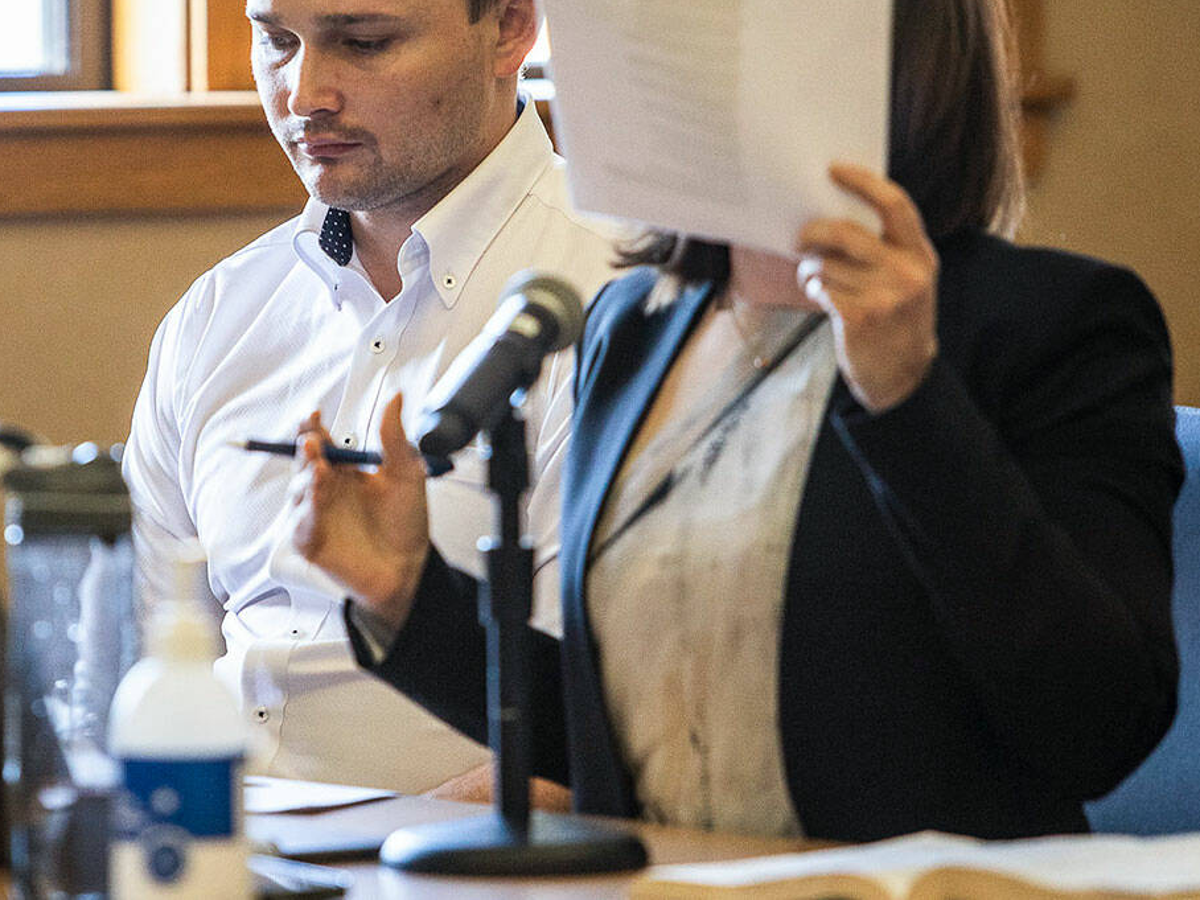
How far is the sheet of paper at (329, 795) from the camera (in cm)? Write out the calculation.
Edge pixels: (243, 794), (397, 794)
Physical size across the view ≈ 10.3 cm
Size in pixels = 397 - 243 = 154 px
Focal length ≈ 8090 px
Depth = focal length · physical size / size in pixels = 8090 · 10.3 / 154 = 541.1 cm
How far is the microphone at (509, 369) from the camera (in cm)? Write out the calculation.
Edge pixels: (567, 281), (425, 458)
Physical size across the view ≈ 14.1 cm
Size in pixels = √((567 - 425)² + (458 - 281)²) = 227 px
Depth = focal length · physical size / size in pixels = 8090 · 14.1 / 227 = 502.5 cm
